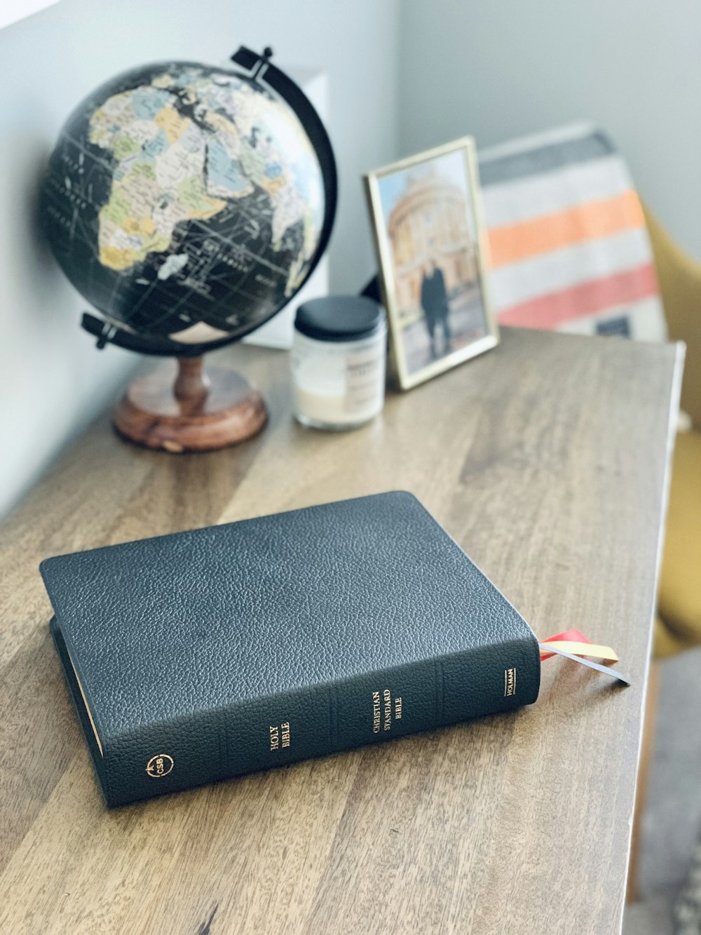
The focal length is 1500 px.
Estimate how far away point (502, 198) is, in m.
1.648
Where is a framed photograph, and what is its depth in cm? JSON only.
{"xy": [433, 260], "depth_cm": 124.9}
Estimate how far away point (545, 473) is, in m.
1.127
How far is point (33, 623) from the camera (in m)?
0.957
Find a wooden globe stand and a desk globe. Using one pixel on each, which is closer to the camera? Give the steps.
Wooden globe stand: at (191, 409), depth ≈ 114.0 cm
Desk globe: at (190, 229), depth ≈ 99.5 cm
Comparison: 99.5 < 114.0
Answer: desk globe
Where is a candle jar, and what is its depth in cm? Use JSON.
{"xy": [338, 362], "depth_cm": 113.5}
